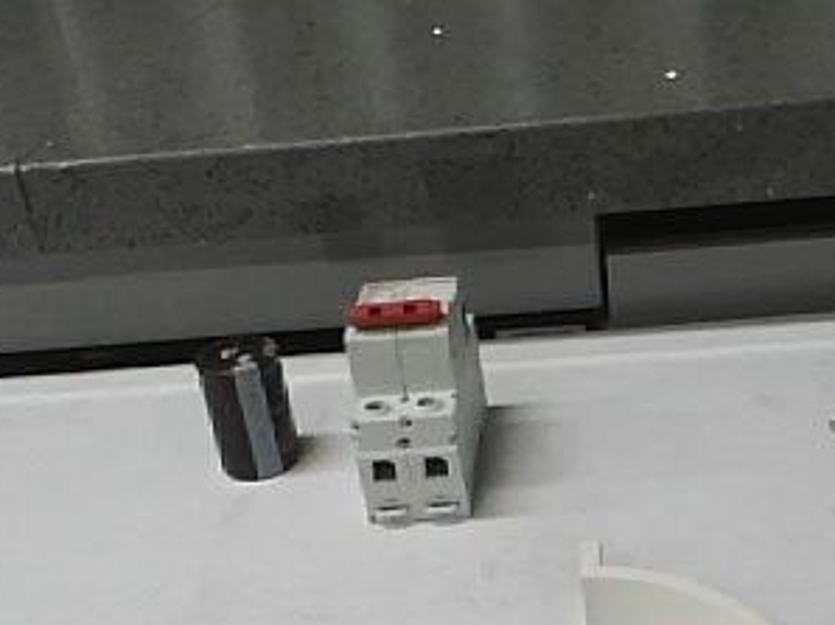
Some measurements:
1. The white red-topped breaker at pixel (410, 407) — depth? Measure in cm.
45.4 centimetres
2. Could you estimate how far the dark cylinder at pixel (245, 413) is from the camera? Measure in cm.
49.5 centimetres
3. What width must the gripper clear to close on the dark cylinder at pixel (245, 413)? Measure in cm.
3.0 centimetres
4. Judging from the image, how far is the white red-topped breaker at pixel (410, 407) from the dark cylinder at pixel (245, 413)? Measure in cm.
7.4 centimetres
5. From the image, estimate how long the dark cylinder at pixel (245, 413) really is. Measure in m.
0.051 metres
